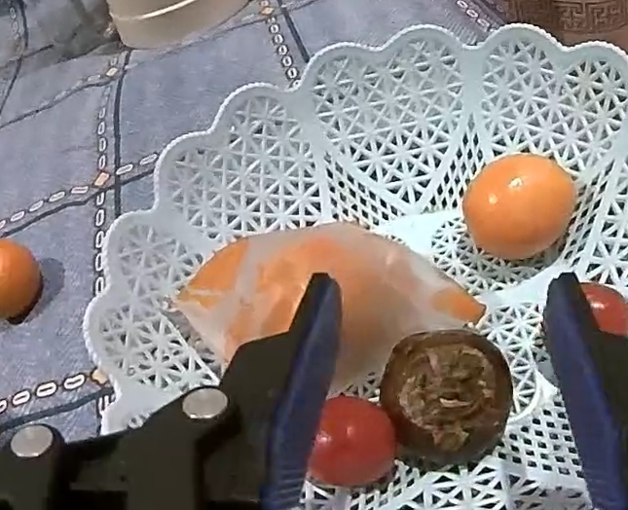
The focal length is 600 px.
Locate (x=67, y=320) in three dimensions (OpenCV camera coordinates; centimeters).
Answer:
(-11.9, 3.5, 27.2)

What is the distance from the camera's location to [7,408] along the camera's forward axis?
0.810 ft

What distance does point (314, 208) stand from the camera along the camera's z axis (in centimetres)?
25.5

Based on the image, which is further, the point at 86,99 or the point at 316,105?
the point at 86,99

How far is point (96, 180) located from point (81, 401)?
143 millimetres

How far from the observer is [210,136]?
0.242 metres

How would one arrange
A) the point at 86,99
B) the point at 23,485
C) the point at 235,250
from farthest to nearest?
the point at 86,99
the point at 235,250
the point at 23,485

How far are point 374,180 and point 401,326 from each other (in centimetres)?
8.7

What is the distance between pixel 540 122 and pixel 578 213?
4.2 cm

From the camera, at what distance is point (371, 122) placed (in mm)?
255

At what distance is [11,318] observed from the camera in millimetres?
284

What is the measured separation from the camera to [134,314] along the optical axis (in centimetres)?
20.2

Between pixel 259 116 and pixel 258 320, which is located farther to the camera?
pixel 259 116

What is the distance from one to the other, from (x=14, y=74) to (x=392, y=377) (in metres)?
0.479

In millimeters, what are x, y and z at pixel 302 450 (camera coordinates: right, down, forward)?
(-3, 31, 93)

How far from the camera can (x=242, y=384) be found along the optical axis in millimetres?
96

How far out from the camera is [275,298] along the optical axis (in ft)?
0.567
